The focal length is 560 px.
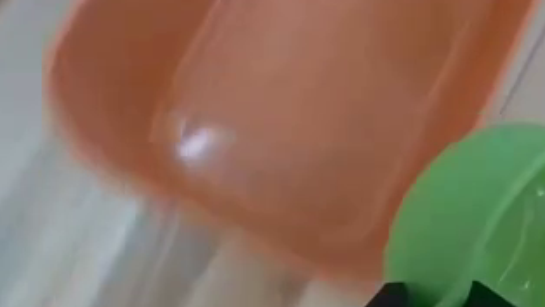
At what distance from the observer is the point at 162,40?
9.73 inches

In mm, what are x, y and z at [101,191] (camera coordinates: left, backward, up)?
(71, -254, -17)

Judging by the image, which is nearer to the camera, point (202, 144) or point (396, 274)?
point (396, 274)

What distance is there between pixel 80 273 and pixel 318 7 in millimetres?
158

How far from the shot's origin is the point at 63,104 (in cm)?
17.8

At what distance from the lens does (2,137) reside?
25.7 cm

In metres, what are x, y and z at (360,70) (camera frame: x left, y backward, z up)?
(-0.042, -0.269, 0.039)

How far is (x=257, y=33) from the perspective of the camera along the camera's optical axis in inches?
10.53

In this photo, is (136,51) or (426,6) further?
(426,6)

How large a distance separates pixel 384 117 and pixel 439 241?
16.9cm

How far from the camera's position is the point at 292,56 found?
26.7 centimetres

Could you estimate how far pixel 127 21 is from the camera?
0.212 m

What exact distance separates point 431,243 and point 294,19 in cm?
18.6

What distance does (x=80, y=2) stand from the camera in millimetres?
185

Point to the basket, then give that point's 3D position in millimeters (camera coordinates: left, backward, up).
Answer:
(288,66), at (-9, -266, 39)

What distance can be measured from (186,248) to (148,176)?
54 millimetres

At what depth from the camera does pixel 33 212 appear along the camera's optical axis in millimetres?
251

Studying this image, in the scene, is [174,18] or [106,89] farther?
[174,18]
